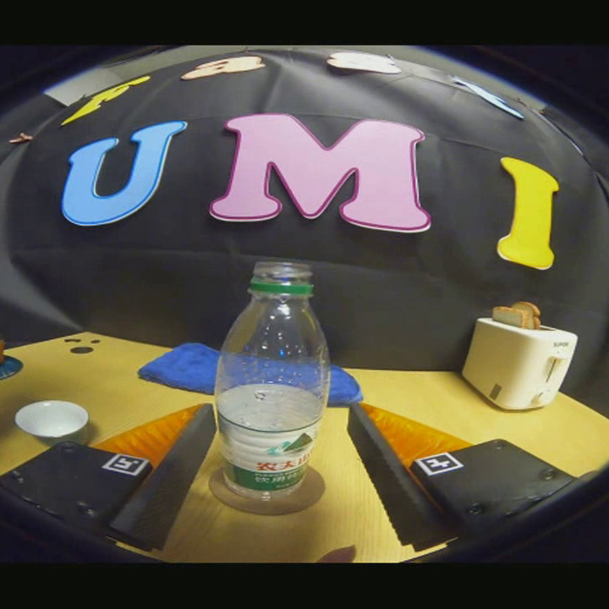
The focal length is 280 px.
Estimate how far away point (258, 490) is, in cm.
18.2
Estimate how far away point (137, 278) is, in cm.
57.7
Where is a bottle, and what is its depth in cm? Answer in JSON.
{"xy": [271, 396], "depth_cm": 16.1}
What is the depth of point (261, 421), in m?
0.16
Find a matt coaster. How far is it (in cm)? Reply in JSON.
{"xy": [290, 504], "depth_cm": 18.9}
